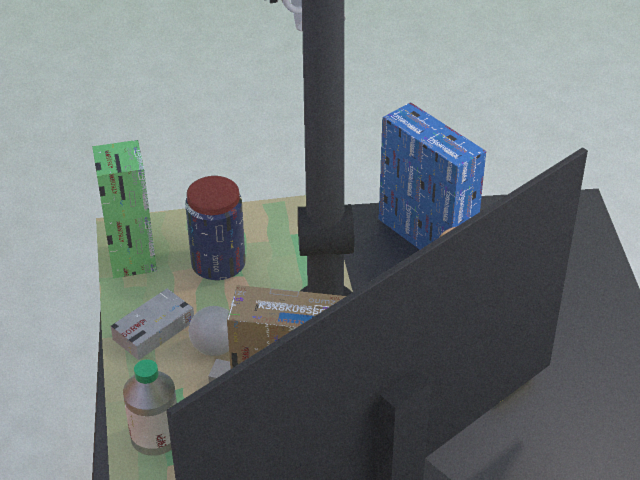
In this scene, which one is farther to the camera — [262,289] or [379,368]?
[262,289]

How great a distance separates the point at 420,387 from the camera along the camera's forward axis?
1364 mm

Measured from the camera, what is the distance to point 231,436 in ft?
3.94

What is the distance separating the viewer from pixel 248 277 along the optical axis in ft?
6.23

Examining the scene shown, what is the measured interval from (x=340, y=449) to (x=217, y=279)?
1.892 feet

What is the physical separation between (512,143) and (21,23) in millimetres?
1710

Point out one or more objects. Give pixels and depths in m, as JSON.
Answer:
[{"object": "jar", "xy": [215, 227], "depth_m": 1.815}]

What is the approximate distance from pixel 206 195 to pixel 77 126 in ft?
6.69

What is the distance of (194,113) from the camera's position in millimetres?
3803

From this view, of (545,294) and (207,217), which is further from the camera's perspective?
(207,217)

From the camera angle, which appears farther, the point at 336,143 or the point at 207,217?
the point at 207,217

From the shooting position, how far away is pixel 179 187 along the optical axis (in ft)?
11.62

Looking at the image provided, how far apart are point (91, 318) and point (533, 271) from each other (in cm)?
189.3

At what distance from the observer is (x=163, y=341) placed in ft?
5.89

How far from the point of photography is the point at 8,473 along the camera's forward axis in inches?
110.03

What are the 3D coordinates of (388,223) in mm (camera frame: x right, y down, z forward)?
(109, -26, 1984)

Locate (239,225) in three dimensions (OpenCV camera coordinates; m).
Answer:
(-0.119, -0.021, 1.844)

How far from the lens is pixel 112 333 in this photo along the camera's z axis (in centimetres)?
179.2
